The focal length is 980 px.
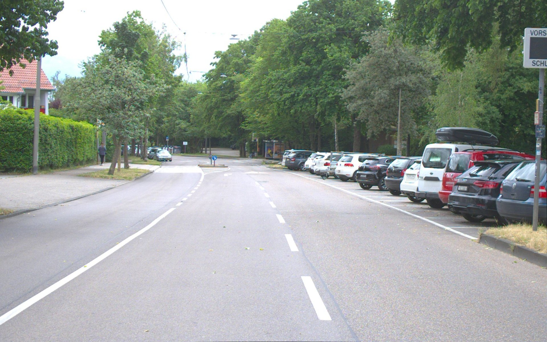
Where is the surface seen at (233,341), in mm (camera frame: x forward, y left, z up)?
(7719, 300, -1365)

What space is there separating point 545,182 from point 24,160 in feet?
111

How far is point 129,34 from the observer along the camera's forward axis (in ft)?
178

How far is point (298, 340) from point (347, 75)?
63.9 meters

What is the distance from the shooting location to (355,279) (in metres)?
11.4

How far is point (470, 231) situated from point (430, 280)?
7.56 meters

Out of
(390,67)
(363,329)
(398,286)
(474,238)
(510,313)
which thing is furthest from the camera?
(390,67)

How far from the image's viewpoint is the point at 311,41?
73170 mm

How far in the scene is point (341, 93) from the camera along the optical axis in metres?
68.9

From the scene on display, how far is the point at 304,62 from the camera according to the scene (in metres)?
73.8

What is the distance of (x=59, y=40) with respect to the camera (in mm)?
23660

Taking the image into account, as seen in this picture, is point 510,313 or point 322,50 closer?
point 510,313

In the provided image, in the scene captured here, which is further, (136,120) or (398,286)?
(136,120)

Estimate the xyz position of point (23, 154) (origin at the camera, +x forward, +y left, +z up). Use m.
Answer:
(47.05, 11.95, 0.65)

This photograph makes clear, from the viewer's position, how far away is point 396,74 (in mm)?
58728

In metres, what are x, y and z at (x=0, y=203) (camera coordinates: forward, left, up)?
(25.12, 6.99, -0.91)

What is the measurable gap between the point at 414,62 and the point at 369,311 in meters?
50.3

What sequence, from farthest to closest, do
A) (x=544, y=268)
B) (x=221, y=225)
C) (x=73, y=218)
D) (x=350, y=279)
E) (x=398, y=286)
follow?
(x=73, y=218) > (x=221, y=225) > (x=544, y=268) > (x=350, y=279) > (x=398, y=286)

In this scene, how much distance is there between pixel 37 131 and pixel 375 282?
126 feet

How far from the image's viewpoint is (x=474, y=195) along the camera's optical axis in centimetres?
2049

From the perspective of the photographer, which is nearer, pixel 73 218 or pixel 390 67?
pixel 73 218

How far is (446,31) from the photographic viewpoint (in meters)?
23.0

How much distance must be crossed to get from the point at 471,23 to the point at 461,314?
47.6 ft
